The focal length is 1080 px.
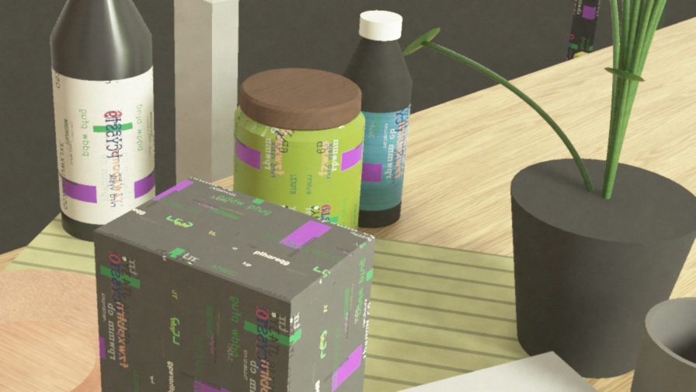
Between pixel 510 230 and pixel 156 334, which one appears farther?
pixel 510 230

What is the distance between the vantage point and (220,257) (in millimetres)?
441

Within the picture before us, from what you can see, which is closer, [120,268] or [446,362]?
[120,268]

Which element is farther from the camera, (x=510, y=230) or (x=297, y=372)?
(x=510, y=230)

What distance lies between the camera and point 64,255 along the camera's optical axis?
753 mm

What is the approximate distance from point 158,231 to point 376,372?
9.18 inches

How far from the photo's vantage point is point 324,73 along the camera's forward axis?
2.382 feet

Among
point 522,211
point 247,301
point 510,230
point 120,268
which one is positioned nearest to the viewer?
point 247,301

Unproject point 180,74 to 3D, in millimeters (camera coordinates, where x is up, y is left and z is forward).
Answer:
(223, 307, 1976)

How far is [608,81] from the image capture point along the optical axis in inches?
45.57

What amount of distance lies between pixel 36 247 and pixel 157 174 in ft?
7.180

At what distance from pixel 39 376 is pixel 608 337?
33.3cm

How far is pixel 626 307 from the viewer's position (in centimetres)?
62.5

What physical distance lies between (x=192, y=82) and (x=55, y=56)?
124.0cm

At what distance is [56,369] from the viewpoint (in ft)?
2.053

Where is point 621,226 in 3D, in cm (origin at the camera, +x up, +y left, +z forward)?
(-1.7, -15.6, 61.4)

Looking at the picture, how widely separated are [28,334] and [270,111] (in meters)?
0.201

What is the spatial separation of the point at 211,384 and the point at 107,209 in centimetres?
33.6

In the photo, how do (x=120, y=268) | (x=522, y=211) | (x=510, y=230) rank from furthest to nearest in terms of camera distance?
1. (x=510, y=230)
2. (x=522, y=211)
3. (x=120, y=268)

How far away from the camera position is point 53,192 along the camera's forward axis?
2.793 metres

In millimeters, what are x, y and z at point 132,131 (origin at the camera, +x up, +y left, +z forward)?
(44, 149, 746)

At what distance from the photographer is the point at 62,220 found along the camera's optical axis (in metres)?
0.786

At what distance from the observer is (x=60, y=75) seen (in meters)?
0.726
